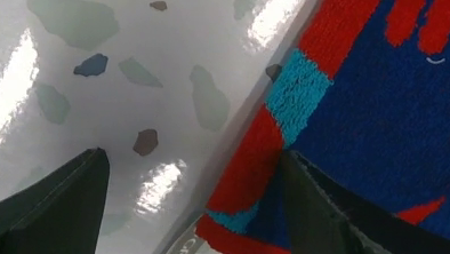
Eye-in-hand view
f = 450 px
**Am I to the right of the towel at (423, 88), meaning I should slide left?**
No.

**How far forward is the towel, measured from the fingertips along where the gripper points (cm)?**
About 2.2 centimetres.

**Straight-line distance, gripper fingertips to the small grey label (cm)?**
About 4.4 centimetres.

